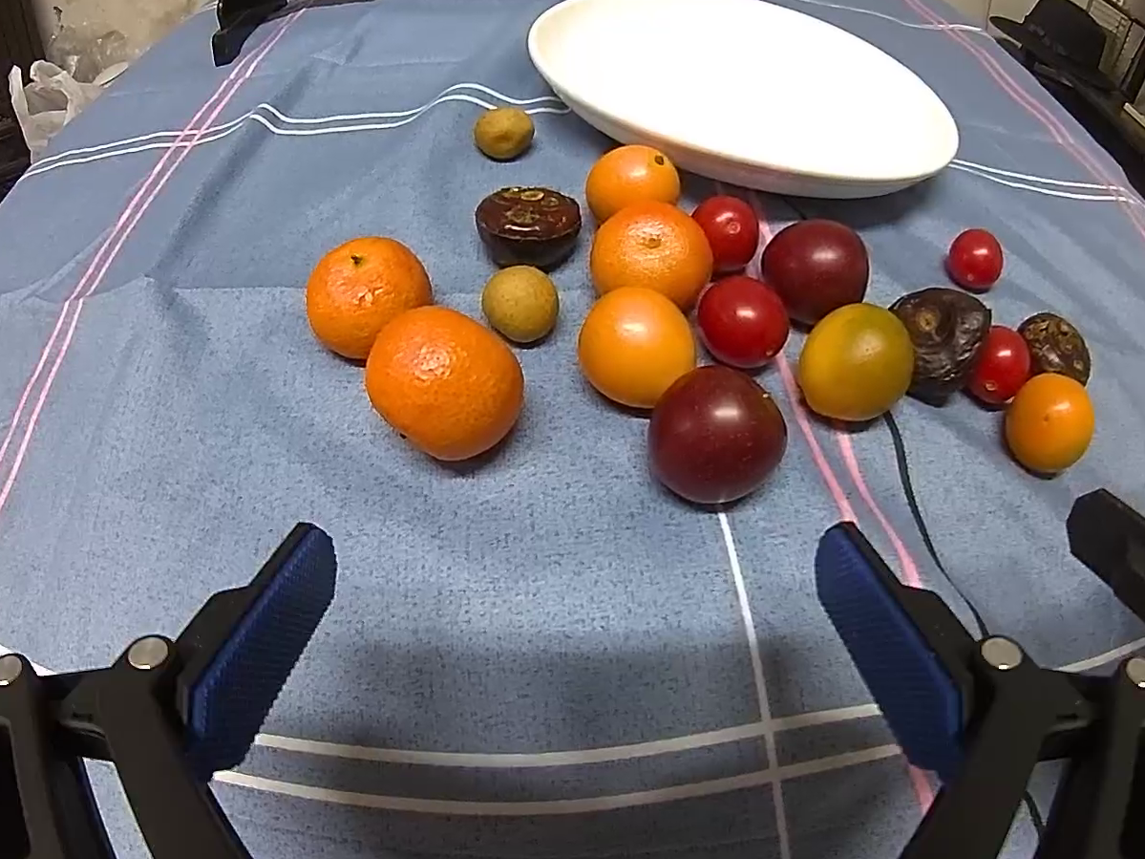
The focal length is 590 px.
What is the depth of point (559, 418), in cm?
18.6
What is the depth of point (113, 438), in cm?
16.9
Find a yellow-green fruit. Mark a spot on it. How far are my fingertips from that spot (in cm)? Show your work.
Where the fingertips would meet: pixel (572, 519), depth ≈ 13.1 cm
Yellow-green fruit: pixel (521, 304), depth ≈ 19.2 cm
Forward = object depth - fingertip depth = 19.2 - 13.1 = 6.1 cm
Right of the fingertips ≈ -1.7 cm
Down from the fingertips ≈ -5.5 cm
Total distance = √(forward² + right² + down²) = √(6.1² + (-1.7)² + (-5.5)²) = 8.4 cm
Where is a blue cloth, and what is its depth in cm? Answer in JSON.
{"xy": [537, 709], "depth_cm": 13.1}
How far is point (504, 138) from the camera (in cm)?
26.1
